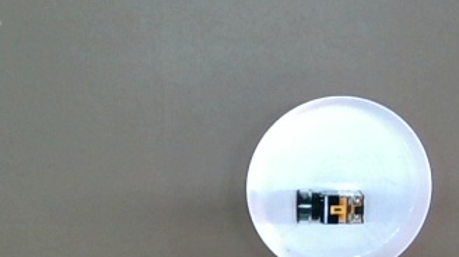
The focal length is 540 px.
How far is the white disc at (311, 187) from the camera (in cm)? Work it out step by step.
True size ≈ 18.5 cm
Opposite edges: (246, 187), (430, 187)
Size in the image = 430 - 246 = 184 px
Depth = focal length × true size / size in the image = 540 × 18.5 / 184 = 54.3 cm
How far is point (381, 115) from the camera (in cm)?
53.5
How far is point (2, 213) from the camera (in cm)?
56.4
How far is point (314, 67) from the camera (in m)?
0.540
